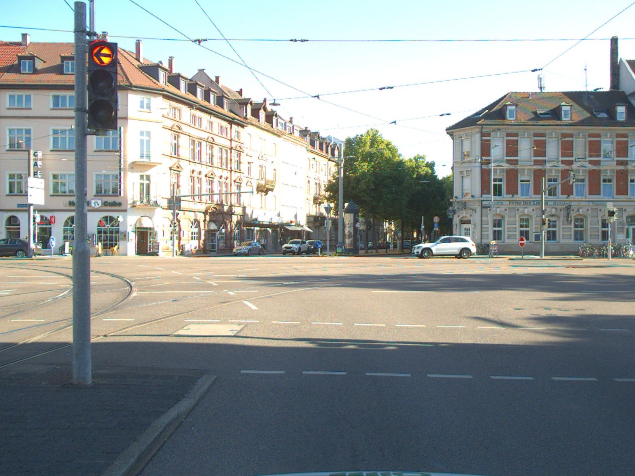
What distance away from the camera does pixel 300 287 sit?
57.4 ft

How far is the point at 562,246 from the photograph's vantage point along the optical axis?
56906 mm

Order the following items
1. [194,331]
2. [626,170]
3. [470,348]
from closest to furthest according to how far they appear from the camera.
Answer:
[470,348] → [194,331] → [626,170]

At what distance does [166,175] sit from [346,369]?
55767mm

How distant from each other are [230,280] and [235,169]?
55579mm

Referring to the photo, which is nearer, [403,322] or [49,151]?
[403,322]

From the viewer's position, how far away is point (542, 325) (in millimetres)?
10957

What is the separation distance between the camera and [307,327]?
10241 millimetres

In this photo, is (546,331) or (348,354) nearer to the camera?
(348,354)

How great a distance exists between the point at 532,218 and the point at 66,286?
155ft

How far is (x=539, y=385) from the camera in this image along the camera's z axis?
661 cm

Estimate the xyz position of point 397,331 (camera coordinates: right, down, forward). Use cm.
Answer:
(126, 140, 1009)

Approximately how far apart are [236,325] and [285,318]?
1.15 meters

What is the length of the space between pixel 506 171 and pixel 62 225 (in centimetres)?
4002

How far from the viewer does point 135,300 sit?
46.3ft

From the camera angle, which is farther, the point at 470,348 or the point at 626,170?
the point at 626,170

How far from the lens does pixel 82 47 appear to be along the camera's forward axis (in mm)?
6216

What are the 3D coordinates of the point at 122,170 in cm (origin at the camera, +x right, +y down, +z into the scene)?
(-1715, -570, 5732)

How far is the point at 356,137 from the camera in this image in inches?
2785

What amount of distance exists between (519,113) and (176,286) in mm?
48136

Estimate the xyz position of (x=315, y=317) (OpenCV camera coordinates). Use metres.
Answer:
(-0.03, 1.34, 11.25)

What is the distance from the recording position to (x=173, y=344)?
334 inches

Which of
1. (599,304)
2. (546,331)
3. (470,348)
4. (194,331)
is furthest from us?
(599,304)
